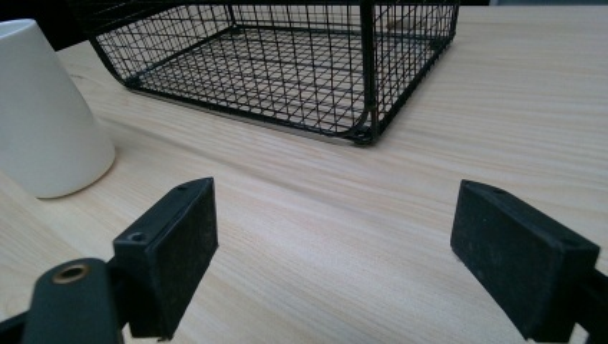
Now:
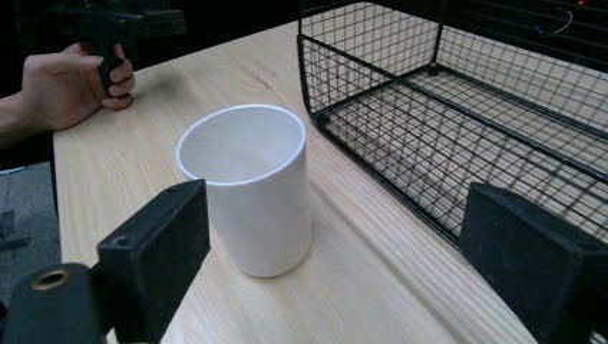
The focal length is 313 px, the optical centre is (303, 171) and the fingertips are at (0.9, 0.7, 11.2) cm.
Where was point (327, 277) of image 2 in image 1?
[133, 175]
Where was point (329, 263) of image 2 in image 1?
[135, 166]
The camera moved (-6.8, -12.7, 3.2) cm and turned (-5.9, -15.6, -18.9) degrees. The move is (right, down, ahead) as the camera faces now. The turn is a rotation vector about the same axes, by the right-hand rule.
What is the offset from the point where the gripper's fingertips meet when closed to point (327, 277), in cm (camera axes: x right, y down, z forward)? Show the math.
Same point in image 1: (133, 175)
Lens distortion: small
Corrected for the turn = (133, 175) rotated by (5.9, 15.6, 18.9) degrees = (241, 107)
Disparity in y = 107 − 277 = -170 px
Pixels from centre = 107 − 171 = -64 px
Depth = (focal length × move down − pixels from centre × move ahead) / disparity = (313 × (-12.7) − (-64) × 3.2) / (-170) = (-3975.1 − (-204.8)) / (-170) = -3770.3 / (-170) = 22.2 cm
Right of the camera = (x − centre x) × depth / focal length = (327 − 303) × 22.2 / 313 = 1.7 cm
Down from the camera = (y − centre y) × depth / focal length = (277 − 171) × 22.2 / 313 = 7.5 cm
From the fingertips = (right, down, depth) − fingertips = (1.7, 7.5, 22.2) − (0.9, 0.7, 11.2) = (0.8, 6.8, 11.0) cm
Would the fingertips close on that exact spot? no
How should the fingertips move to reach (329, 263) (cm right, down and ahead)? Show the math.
Same point in image 1: (135, 166)
Lens distortion: small
Corrected for the turn = (135, 166) rotated by (5.9, 15.6, 18.9) degrees = (245, 99)
Disparity in y = 99 − 263 = -164 px
Pixels from centre = 99 − 171 = -72 px
Depth = (focal length × move down − pixels from centre × move ahead) / disparity = (313 × (-12.7) − (-72) × 3.2) / (-164) = (-3975.1 − (-230.4)) / (-164) = -3744.7 / (-164) = 22.8 cm
Right of the camera = (x − centre x) × depth / focal length = (329 − 303) × 22.8 / 313 = 1.9 cm
Down from the camera = (y − centre y) × depth / focal length = (263 − 171) × 22.8 / 313 = 6.7 cm
From the fingertips = (right, down, depth) − fingertips = (1.9, 6.7, 22.8) − (0.9, 0.7, 11.2) = (1.0, 6.0, 11.6) cm
Would the fingertips close on that exact spot? no
